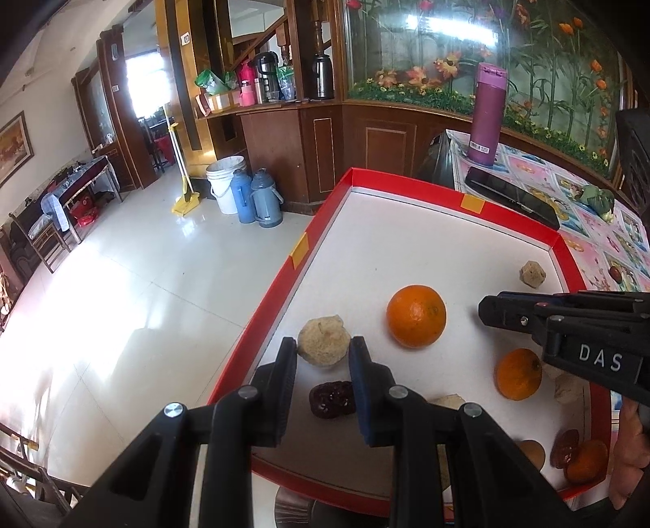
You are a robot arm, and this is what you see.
Input: How far off is the point at <143, 113> from whoever took this picture? Roughly is fine.
Output: 7 feet
Input: Guess how far the point at <154, 148> is from the lens. Roughly is fine.
Output: 8 feet
Input: How far is the point at <277, 188> from where the picture was taken? Roughly is fine.
Output: 5 feet
Input: How far off is the point at <264, 181> from whoever took this picture? Roughly is fine.
Output: 5 feet
Input: Report the depth value at the point at <115, 321>. Roughly is fine.
Output: 4 feet
Input: Determine whether the point at <477, 324> is located at a distance greater than 0.9 feet from the camera.
Output: No
